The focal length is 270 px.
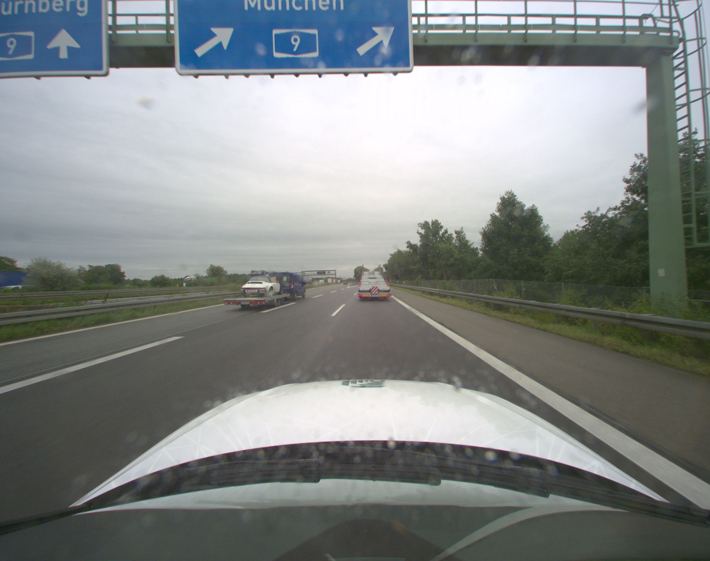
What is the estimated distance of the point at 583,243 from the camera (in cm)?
1790

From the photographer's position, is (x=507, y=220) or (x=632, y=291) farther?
(x=507, y=220)

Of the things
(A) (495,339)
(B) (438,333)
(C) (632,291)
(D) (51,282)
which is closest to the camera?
(A) (495,339)

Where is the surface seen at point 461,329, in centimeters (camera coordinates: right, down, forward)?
(302, 150, 795)

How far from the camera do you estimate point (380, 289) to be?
22.1 m

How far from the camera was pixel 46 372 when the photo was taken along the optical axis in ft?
14.7

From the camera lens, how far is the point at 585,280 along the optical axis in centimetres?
1413

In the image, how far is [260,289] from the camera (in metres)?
14.4

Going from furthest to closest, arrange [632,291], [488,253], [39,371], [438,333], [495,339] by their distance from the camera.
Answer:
[488,253], [632,291], [438,333], [495,339], [39,371]

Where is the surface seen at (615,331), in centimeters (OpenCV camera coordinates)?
(662, 135, 687)

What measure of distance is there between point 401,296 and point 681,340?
752 inches

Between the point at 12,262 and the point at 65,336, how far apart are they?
102m

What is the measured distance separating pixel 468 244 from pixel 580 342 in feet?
120

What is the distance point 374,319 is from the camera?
10.1 m

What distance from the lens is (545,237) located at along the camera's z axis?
29.3 meters

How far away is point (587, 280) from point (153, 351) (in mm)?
18614

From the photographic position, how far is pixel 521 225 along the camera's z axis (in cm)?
2984

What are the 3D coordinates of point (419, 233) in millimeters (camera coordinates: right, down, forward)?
(9980, -7503, 44565)

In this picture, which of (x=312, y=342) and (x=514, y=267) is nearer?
(x=312, y=342)

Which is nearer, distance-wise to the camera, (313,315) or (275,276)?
(313,315)

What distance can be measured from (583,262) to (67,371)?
22114 millimetres

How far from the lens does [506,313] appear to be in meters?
10.9

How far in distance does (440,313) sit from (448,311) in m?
0.92
